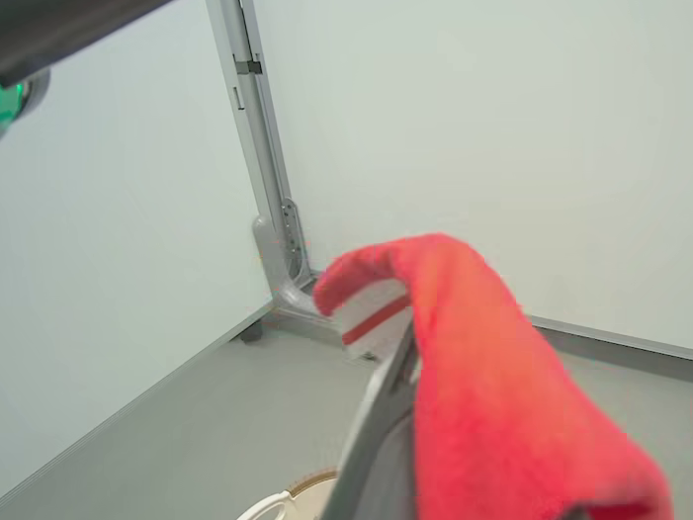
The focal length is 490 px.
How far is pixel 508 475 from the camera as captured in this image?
0.059 m

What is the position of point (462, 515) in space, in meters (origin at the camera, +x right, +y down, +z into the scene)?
(0.014, 0.032, 0.058)

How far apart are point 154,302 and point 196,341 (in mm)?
107

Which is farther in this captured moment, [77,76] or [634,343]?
[634,343]

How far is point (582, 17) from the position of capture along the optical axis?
1.906ft

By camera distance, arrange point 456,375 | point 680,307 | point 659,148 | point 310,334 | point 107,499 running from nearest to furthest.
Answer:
point 456,375 → point 659,148 → point 680,307 → point 107,499 → point 310,334

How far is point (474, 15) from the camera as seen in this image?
0.659 meters

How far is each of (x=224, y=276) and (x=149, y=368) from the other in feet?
0.608

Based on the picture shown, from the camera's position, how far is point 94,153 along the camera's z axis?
2.198ft

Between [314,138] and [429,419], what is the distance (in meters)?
0.879

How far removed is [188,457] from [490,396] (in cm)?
80.0

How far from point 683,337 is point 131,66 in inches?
34.27

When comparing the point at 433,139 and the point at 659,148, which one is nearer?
the point at 659,148

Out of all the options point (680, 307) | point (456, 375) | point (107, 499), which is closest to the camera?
point (456, 375)

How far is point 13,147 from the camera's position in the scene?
1.966 feet

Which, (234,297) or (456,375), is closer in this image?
(456,375)

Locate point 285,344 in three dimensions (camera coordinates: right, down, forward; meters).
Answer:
(-0.118, 0.169, 0.990)

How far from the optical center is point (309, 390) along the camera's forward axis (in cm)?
85.2

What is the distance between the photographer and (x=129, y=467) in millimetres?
780

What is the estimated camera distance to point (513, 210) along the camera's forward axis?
0.744m

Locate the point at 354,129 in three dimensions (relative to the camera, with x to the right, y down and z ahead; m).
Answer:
(0.016, -0.224, 0.853)

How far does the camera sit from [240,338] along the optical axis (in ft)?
3.375

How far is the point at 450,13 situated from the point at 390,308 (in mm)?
673
